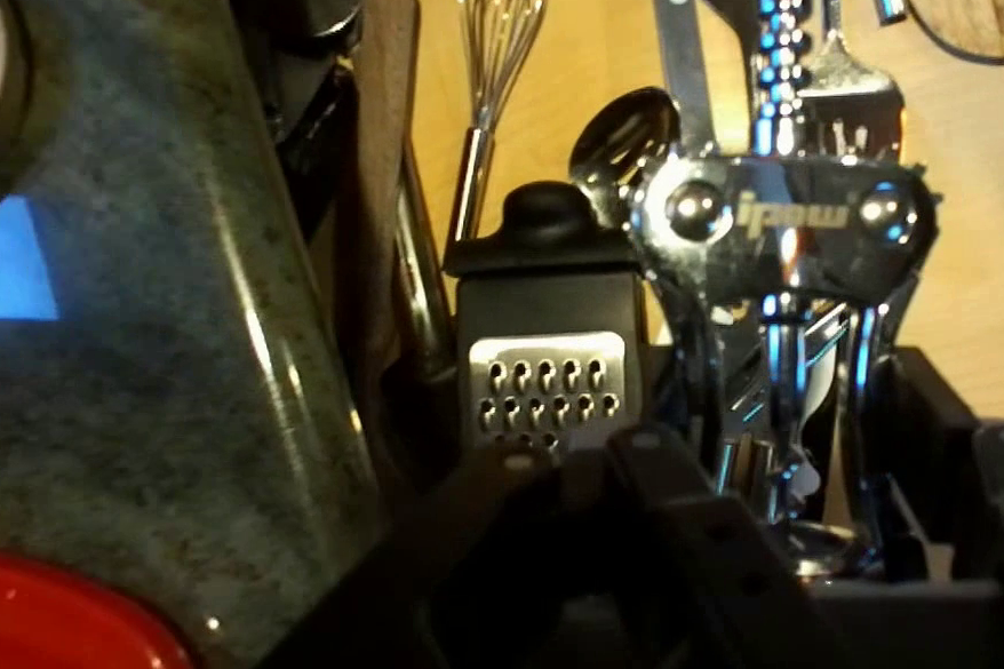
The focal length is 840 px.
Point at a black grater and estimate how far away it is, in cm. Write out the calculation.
Position in the image: (550, 291)
Endpoints: (457, 327), (643, 310)
Apparent span = √((643 − 457)² + (327 − 310)²) = 187 px
Real span ≈ 8.5 cm
Distance = focal length × real span ÷ apparent span = 840 × 8.5 ÷ 187 = 38.2 cm
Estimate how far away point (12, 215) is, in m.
0.28
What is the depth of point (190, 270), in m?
0.28
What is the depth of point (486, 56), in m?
0.42
